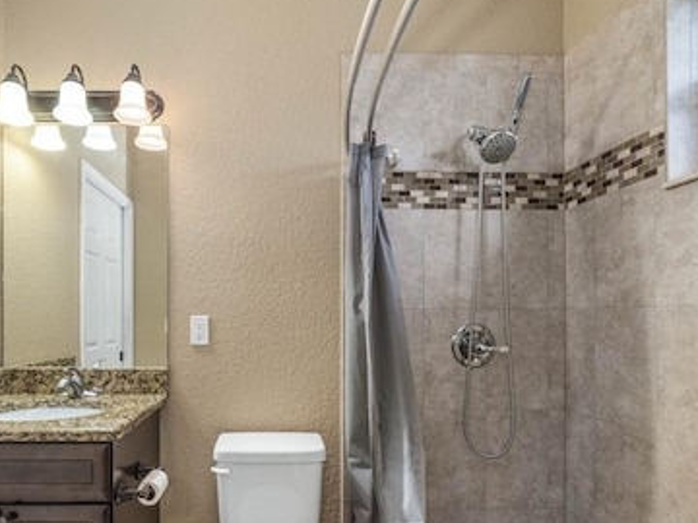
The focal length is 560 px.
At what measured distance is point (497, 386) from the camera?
218 centimetres

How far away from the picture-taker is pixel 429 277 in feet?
7.13

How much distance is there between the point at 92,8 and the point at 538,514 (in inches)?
102

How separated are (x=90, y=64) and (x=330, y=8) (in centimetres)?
96

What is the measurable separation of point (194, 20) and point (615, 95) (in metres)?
1.53

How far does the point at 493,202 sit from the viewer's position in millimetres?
2241

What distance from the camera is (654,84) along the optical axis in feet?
6.04

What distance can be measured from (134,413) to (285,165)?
1078 millimetres

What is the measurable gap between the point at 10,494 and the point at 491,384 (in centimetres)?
167

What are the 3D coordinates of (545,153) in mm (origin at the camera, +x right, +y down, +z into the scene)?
(742, -405, 2311)

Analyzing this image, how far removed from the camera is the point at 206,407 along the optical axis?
2043 millimetres

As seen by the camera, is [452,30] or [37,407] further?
[452,30]

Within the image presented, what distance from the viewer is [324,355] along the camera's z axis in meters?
2.13

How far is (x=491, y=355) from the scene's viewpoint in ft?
7.14

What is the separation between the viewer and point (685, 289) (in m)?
1.65

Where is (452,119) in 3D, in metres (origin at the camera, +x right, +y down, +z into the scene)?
(0.38, -0.54, 2.25)

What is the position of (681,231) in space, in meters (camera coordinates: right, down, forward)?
(0.90, -0.07, 1.68)

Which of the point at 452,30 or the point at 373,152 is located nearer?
the point at 373,152

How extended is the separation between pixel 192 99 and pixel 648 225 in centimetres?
162

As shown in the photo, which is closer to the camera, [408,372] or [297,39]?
[408,372]

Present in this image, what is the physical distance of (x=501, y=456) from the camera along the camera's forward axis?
216 cm
